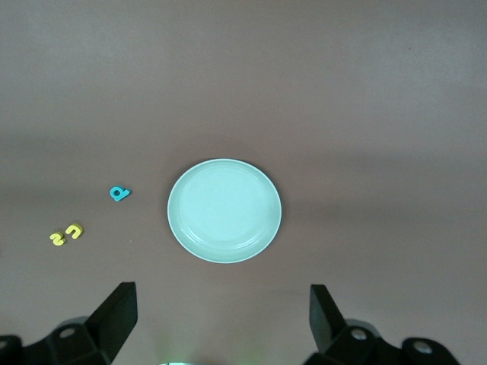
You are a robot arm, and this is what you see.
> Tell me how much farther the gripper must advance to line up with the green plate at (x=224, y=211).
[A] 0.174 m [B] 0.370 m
B
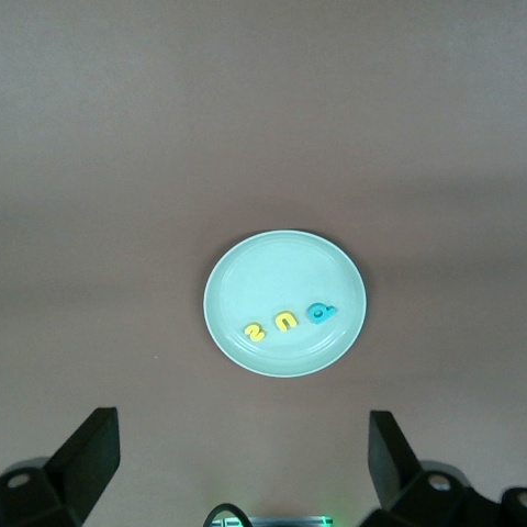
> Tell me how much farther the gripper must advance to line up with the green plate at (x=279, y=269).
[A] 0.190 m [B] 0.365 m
B
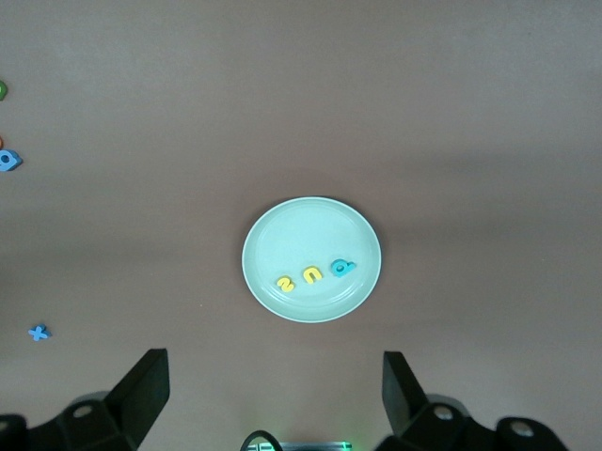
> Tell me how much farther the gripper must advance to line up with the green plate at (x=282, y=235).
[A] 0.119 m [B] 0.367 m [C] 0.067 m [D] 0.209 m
B
